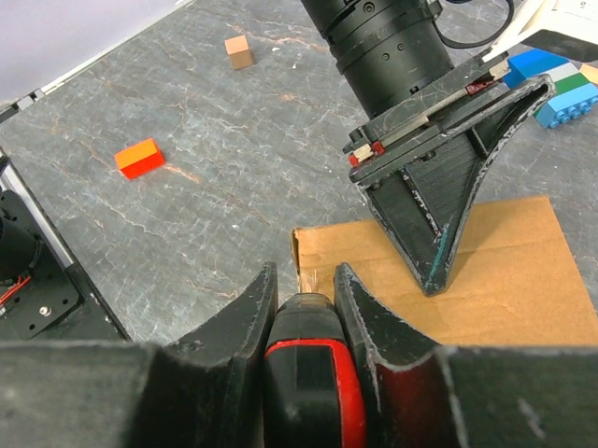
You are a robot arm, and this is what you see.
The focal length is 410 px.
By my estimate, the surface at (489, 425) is 3.1 centimeters from the camera.
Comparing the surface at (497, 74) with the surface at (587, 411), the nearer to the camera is the surface at (587, 411).
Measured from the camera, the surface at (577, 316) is 21.2 centimeters away.
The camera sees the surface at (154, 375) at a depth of 4.0 centimeters.
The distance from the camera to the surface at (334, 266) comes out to 23.7 centimeters.
